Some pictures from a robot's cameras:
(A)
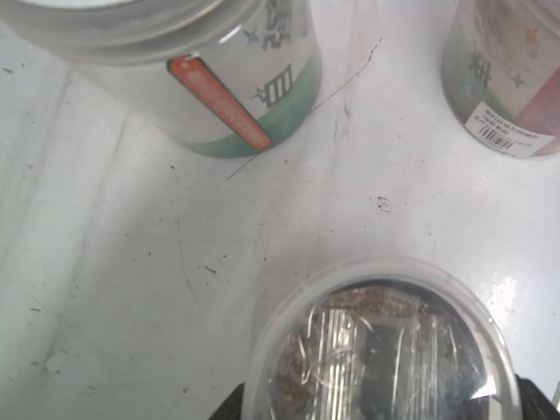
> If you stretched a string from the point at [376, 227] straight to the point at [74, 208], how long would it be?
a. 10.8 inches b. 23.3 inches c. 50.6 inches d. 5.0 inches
d. 5.0 inches
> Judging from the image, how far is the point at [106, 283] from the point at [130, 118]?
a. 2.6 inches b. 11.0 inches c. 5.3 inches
a. 2.6 inches
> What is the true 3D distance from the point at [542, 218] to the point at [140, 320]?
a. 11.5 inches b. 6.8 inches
b. 6.8 inches
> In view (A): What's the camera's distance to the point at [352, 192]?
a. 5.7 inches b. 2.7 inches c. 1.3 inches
a. 5.7 inches
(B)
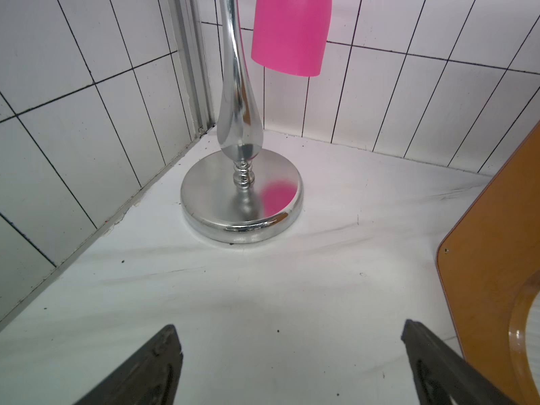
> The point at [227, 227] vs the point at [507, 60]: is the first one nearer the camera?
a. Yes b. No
a. Yes
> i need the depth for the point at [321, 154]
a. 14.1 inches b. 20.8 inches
a. 14.1 inches
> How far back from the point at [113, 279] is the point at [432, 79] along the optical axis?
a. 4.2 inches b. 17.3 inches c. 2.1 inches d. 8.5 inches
a. 4.2 inches
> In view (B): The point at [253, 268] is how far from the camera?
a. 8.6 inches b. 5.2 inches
a. 8.6 inches
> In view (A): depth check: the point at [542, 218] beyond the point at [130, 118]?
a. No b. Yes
a. No
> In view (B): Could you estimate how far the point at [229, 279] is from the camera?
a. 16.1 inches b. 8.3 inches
b. 8.3 inches
